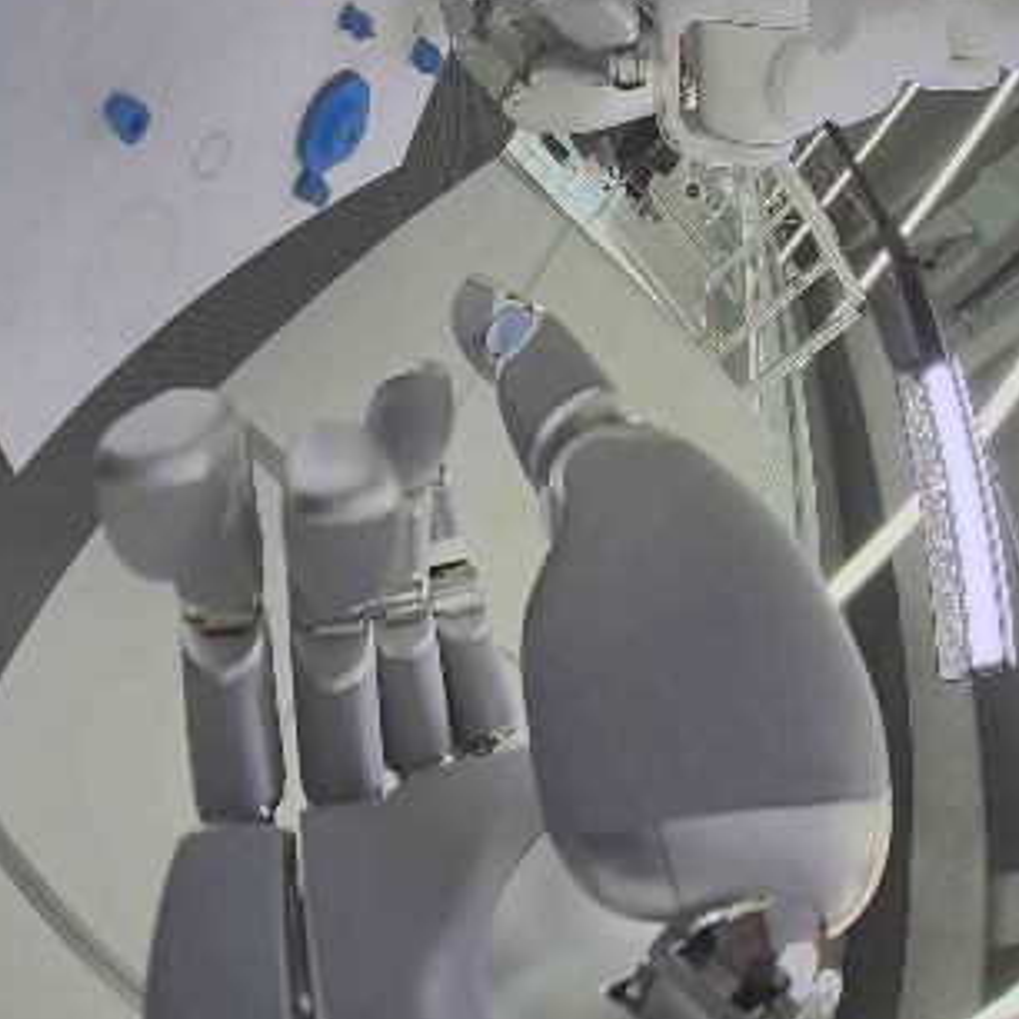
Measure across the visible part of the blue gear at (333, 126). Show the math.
Physical size ≈ 7.7 cm
Edges: (300, 193), (358, 77)
Size in the image = √((358 − 300)² + (193 − 77)²) = 130 px
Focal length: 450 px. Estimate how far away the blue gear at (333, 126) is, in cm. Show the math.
Depth = focal length × physical size ÷ size in the image = 450 × 7.7 ÷ 130 = 26.7 cm
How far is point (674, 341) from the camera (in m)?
1.263
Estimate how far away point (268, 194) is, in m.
0.251
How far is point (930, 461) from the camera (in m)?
0.487
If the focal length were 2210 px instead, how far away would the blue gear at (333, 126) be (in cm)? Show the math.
Depth = focal length × physical size ÷ size in the image = 2210 × 7.7 ÷ 130 = 130.9 cm
